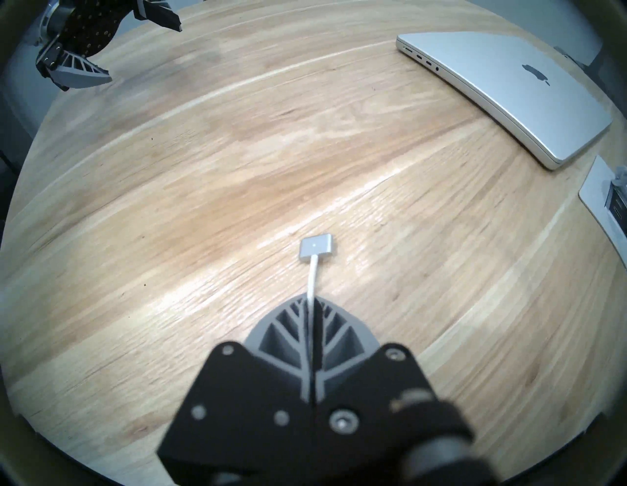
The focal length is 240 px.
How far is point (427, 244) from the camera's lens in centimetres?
13.3

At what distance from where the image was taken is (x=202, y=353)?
0.110 metres

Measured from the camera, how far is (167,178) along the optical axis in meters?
0.164

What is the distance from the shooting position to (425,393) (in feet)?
0.187

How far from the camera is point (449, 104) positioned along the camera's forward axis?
19.7 cm

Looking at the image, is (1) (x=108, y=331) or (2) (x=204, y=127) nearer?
(1) (x=108, y=331)

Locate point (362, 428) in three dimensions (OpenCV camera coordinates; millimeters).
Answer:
(12, 43, 48)

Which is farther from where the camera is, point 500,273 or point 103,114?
point 103,114

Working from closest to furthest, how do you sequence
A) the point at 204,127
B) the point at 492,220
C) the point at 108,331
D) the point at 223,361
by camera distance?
1. the point at 223,361
2. the point at 108,331
3. the point at 492,220
4. the point at 204,127

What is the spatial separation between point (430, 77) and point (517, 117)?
0.098 metres

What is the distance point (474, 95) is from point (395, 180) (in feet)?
0.451

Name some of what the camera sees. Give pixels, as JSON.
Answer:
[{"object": "white charging cable", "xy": [312, 281]}]

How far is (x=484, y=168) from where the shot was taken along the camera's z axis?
160 mm

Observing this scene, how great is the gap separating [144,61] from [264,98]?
239 mm

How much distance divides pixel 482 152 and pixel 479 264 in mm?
98

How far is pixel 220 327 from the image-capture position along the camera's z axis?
0.380 ft

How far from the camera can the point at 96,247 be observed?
0.139 metres

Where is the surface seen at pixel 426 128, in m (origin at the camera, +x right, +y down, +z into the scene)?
(0.093, -0.088, 0.180)
